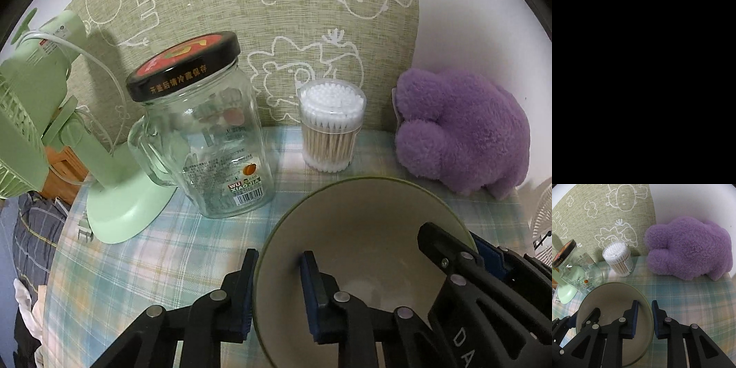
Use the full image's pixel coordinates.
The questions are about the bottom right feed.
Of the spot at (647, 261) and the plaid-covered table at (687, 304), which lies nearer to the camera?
the plaid-covered table at (687, 304)

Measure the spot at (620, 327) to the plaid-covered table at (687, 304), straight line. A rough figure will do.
about 14 centimeters

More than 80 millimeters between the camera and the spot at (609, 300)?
yes

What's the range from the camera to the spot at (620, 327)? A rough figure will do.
about 7 centimeters

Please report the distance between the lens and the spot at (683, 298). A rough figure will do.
about 16 centimeters

